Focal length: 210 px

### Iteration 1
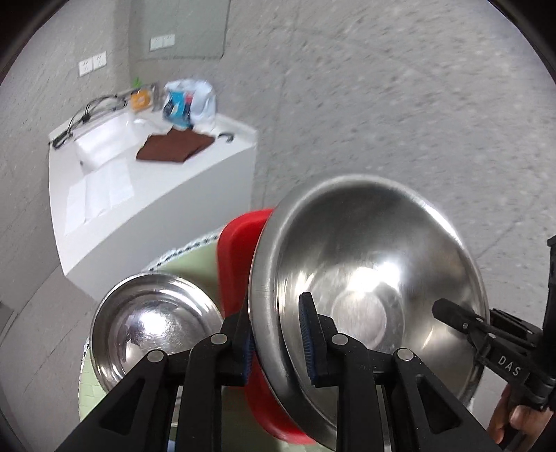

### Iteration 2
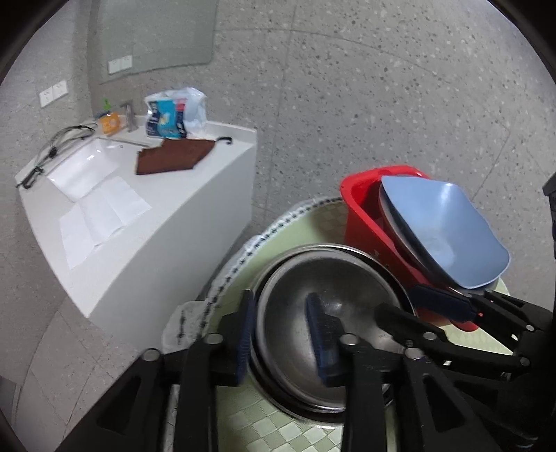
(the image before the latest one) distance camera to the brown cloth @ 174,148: 54.3 centimetres.
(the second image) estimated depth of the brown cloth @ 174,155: 51.1 centimetres.
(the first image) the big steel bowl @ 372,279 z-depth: 19.4 centimetres.
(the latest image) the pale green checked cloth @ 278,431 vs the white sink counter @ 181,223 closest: The pale green checked cloth.
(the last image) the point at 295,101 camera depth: 48.6 centimetres.
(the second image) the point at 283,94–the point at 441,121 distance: 39.7 centimetres.
